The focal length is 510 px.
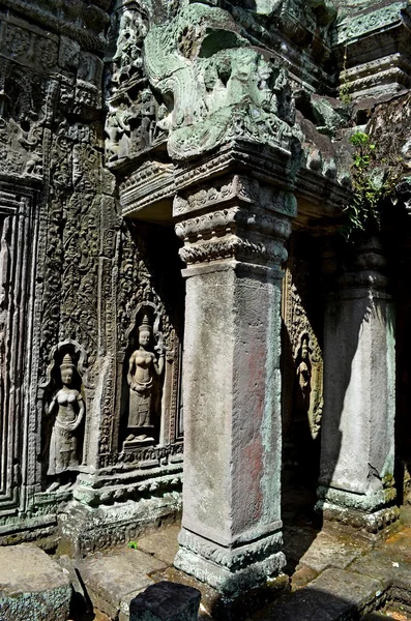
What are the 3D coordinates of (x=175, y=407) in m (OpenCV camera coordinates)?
(-0.31, 0.99, 5.21)

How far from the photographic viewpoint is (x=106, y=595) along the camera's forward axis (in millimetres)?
3707

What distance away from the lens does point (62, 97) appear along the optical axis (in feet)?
15.0

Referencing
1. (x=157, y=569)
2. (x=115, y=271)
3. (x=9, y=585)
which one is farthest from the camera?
(x=115, y=271)

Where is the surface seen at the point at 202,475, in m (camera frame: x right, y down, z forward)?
(-0.02, 1.16, 3.59)

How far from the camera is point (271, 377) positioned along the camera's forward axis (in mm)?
3670

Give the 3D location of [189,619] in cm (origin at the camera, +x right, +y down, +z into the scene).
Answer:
(-7, 148, 246)

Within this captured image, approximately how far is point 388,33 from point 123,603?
6.26m

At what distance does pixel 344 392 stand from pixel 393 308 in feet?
3.37

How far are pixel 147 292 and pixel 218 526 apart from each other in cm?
240

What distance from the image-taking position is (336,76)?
6.48 metres

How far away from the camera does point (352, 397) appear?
5.02 m

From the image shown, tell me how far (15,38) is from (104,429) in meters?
3.44

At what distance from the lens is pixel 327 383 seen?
5246 millimetres

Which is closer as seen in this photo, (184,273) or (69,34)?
(184,273)

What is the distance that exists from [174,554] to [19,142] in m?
3.76

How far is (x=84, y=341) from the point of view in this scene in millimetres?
4676

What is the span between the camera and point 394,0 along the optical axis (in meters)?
5.82

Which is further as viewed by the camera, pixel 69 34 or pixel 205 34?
pixel 69 34

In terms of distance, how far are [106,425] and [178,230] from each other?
2.01m

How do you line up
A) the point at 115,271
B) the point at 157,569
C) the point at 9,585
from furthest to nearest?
the point at 115,271
the point at 157,569
the point at 9,585

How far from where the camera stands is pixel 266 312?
3.63 m
